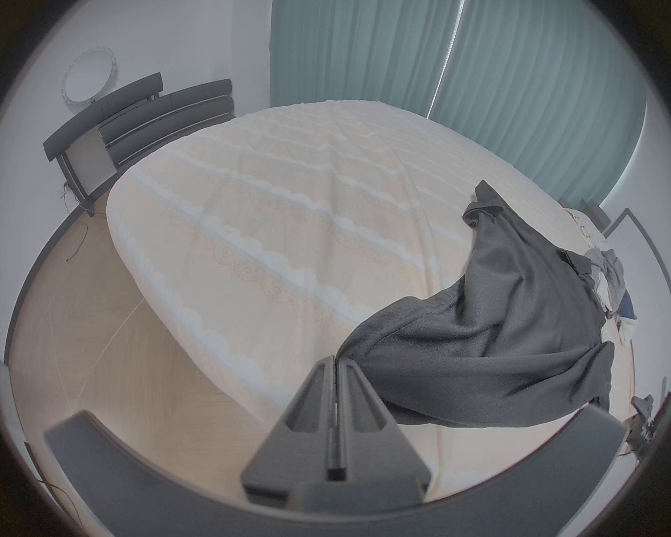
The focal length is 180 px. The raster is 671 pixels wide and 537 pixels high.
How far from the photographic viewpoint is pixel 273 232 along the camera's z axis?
0.513ft

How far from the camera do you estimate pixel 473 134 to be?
95.0 cm

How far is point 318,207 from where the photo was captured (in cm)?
18.0

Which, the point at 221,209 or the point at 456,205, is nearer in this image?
the point at 221,209

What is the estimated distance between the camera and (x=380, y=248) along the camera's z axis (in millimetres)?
163

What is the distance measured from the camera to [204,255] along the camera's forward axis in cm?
13.5

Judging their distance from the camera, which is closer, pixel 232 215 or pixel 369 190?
pixel 232 215

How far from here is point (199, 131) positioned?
0.28 m

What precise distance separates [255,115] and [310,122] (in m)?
0.16

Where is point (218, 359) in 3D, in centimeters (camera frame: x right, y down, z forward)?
(-7.9, 6.2, 10.1)

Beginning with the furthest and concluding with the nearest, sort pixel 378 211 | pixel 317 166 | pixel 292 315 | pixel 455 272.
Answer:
pixel 317 166
pixel 378 211
pixel 455 272
pixel 292 315

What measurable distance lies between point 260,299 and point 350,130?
412 millimetres

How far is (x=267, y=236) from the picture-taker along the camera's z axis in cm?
15.3

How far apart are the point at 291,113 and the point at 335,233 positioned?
0.47 metres

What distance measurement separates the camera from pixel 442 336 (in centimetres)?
10.8

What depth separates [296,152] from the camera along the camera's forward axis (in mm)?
253

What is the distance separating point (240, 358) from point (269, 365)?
0.78 inches

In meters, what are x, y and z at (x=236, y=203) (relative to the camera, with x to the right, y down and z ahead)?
(-0.105, -0.068, 0.172)

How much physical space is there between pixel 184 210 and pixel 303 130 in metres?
0.29

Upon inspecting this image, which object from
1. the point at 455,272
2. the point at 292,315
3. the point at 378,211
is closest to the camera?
the point at 292,315

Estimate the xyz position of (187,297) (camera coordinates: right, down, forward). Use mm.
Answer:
(-114, 23, 116)

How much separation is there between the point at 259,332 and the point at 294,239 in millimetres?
81

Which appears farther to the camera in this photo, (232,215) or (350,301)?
(232,215)
